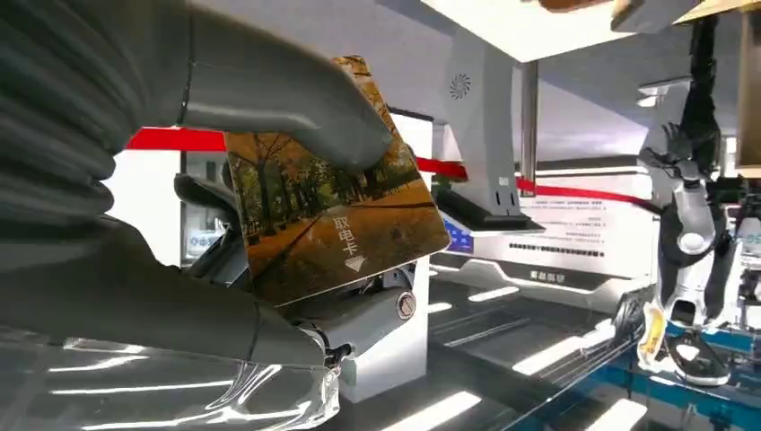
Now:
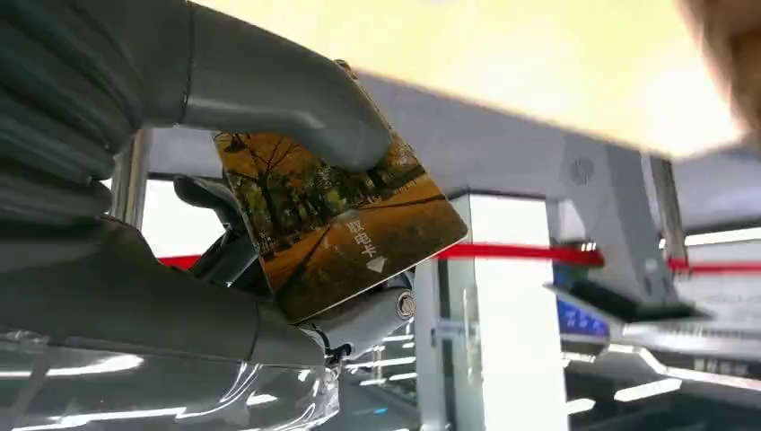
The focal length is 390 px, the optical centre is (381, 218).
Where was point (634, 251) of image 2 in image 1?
[491, 166]
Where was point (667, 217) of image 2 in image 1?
[525, 139]
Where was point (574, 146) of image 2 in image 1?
[456, 60]
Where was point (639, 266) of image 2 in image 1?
[494, 181]
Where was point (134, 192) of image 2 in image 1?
out of view
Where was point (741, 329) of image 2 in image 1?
[566, 247]
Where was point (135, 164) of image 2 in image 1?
out of view
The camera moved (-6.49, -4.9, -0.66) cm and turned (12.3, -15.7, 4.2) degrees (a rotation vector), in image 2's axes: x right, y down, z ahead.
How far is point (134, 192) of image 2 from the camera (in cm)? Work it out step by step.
Same point in image 1: out of view, so can't triangulate
Depth by eye ≈ 81.1 cm
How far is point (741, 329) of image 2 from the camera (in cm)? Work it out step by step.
Same point in image 1: (566, 247)
Lens distortion: small
With the camera's turn undone = (566, 247) rotated by (-12.3, 15.7, -4.2) degrees = (739, 328)
Shift in x = 739 - 741 = -2 px, too small to triangulate
Depth by eye ≈ 590.7 cm
